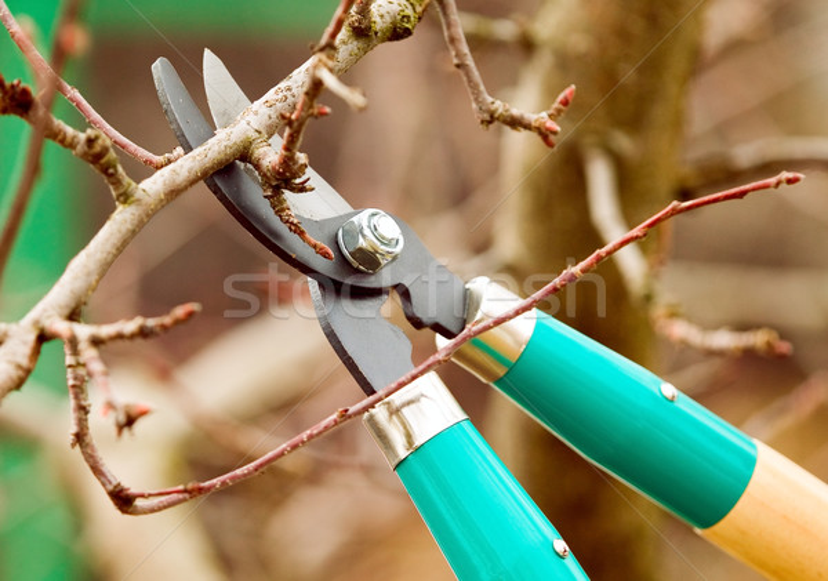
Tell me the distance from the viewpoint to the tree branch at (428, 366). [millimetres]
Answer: 320 mm.
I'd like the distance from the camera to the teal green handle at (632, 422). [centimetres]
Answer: 38.1 cm.
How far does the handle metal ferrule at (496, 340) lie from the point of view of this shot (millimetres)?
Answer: 387 mm.
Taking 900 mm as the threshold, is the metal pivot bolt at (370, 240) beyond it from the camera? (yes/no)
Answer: No.
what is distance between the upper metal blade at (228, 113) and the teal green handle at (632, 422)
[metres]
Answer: 0.154 m.
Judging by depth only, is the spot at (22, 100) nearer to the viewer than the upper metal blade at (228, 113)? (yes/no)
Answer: Yes.
